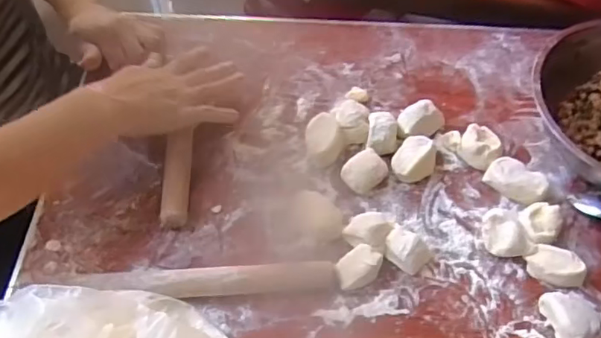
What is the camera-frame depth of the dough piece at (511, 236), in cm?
55.1
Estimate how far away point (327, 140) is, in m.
0.594
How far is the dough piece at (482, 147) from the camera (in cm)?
60.6
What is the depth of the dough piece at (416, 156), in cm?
59.4
